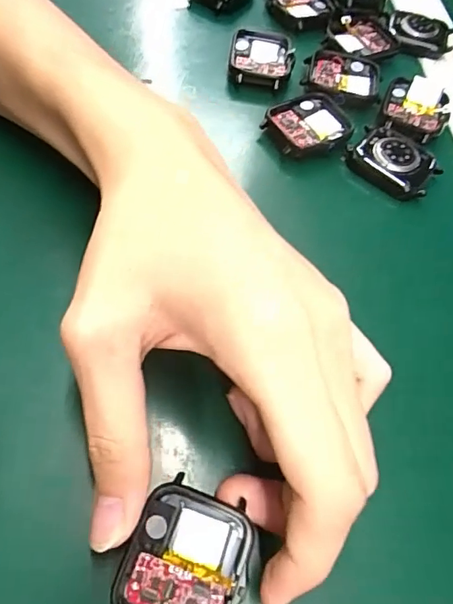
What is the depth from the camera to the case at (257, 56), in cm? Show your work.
Opposite edges: (228, 60), (295, 60)
Physical span across the view ~ 4.1 cm
Span in pixels = 295 - 228 = 67 px
Focal length ~ 480 px
Distance from the camera = focal length * physical span / span in pixels = 480 * 4.1 / 67 = 29.4 cm
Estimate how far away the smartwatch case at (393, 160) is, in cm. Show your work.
Opposite edges: (348, 146), (424, 195)
Physical span across the view ~ 4.9 cm
Span in pixels = sqrt((424 - 348)**2 + (195 - 146)**2) = 90 px
Distance from the camera = focal length * physical span / span in pixels = 480 * 4.9 / 90 = 26.1 cm
